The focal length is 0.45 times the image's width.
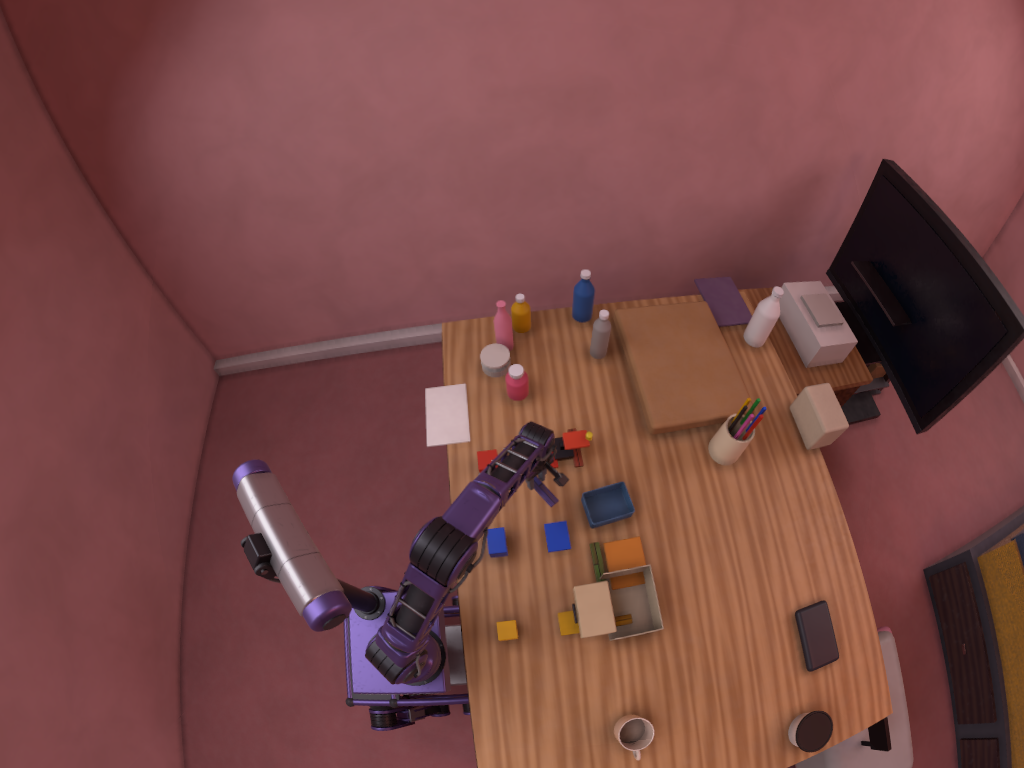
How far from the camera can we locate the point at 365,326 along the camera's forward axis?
2547 mm

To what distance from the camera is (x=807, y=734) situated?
0.812 meters

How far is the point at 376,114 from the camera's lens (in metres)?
1.537

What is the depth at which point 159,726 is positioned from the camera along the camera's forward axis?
4.258 ft

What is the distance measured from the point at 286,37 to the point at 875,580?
349.4cm

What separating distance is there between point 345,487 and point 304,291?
104.1 centimetres

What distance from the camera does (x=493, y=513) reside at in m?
0.751

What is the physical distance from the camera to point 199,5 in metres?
0.975

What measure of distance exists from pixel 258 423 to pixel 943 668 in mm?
4081

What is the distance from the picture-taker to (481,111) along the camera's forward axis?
159.6 centimetres

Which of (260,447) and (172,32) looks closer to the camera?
(172,32)

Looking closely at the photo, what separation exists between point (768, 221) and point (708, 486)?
169.4 centimetres

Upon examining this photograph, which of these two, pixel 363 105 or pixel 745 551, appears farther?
pixel 363 105

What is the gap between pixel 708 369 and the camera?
58.23 inches

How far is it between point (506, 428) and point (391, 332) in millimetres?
1387

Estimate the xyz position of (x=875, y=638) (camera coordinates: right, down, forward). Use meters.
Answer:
(1.129, 0.790, 0.972)

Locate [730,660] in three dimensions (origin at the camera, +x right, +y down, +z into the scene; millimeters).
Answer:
(602, 762, 1023)

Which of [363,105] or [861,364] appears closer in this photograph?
[363,105]

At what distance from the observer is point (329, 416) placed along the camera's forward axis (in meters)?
2.401

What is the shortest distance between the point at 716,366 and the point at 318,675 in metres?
2.076

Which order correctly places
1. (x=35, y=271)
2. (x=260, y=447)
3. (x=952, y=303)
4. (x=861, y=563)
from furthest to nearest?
(x=260, y=447), (x=861, y=563), (x=952, y=303), (x=35, y=271)

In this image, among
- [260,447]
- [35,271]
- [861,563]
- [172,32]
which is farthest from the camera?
[260,447]

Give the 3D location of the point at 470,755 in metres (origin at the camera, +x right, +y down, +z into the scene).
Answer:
(-0.170, 1.521, 1.470)
